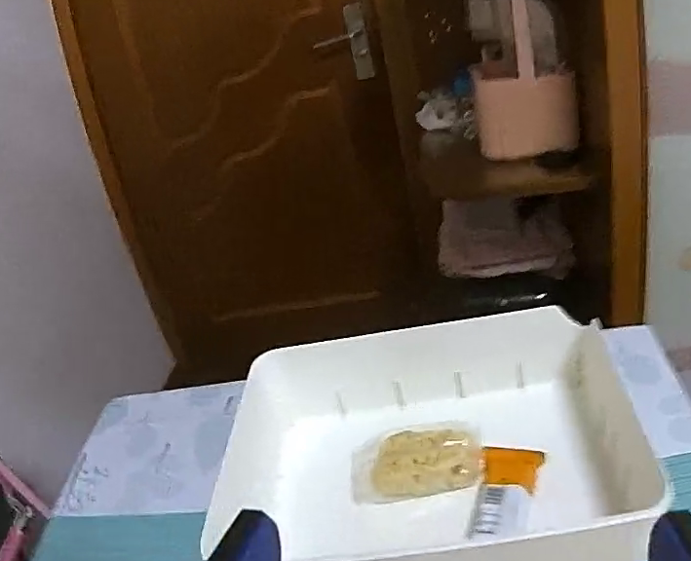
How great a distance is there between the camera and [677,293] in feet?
3.00

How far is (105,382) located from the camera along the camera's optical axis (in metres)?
1.54

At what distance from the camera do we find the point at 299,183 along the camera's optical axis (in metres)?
1.59

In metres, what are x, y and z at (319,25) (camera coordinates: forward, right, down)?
(1.382, -0.086, -0.628)

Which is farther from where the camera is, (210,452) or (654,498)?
(210,452)

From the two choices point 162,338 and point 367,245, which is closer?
point 367,245

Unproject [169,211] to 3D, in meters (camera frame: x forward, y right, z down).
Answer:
(1.684, -0.517, -0.206)

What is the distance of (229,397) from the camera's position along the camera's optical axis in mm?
666

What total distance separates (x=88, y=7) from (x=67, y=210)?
1.822 feet

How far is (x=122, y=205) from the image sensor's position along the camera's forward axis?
65.75 inches

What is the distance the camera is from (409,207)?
62.47 inches

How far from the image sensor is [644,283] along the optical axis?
2.990ft

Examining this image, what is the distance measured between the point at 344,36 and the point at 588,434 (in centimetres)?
119.2

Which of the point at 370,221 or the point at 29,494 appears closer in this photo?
the point at 29,494

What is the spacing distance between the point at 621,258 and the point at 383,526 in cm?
63.8

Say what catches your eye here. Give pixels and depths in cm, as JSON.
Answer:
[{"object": "orange-topped bar", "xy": [504, 492], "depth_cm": 42.8}, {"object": "white bin", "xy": [258, 467], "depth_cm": 49.1}]

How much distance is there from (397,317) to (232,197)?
589mm

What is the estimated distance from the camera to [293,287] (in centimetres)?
175.5
